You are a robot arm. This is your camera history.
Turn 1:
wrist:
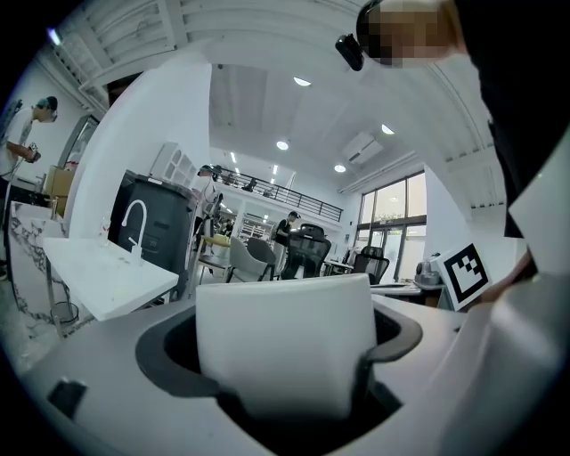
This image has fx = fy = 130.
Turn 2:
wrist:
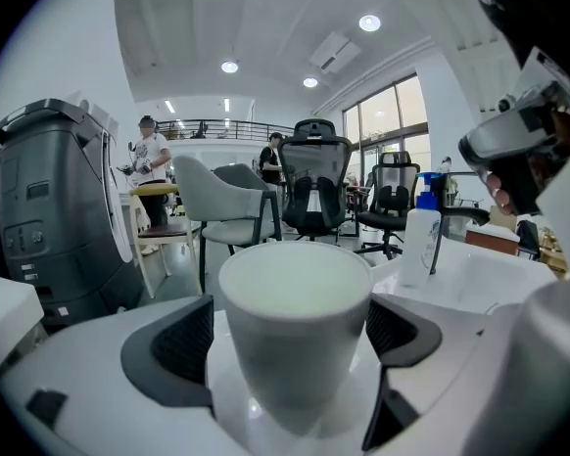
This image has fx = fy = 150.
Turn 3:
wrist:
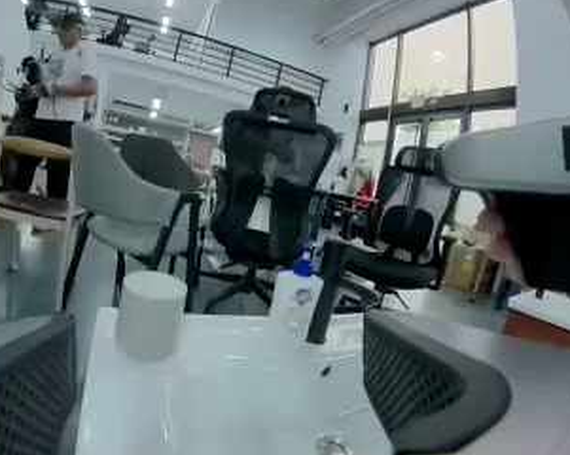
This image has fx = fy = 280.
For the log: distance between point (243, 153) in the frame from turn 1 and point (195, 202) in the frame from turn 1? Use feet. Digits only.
21.4
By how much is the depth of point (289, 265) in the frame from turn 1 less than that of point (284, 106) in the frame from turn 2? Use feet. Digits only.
10.5
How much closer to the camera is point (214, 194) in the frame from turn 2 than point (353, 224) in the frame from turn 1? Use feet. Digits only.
18.1
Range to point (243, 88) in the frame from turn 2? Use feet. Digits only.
13.7
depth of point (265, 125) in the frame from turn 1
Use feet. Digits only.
16.3
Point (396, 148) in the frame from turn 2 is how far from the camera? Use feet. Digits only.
10.9
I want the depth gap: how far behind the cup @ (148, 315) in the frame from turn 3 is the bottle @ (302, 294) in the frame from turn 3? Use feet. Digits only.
0.4
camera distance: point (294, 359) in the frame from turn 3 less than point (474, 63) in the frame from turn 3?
Yes
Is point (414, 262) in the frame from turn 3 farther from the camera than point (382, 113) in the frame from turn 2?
No
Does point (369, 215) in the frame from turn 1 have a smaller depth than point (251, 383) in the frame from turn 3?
No
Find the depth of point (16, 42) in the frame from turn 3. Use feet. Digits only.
7.0
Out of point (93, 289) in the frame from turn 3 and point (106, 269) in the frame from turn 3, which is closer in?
point (93, 289) in the frame from turn 3
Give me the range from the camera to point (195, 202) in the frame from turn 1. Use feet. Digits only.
3.7
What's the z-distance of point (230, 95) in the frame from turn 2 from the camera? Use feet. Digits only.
14.1
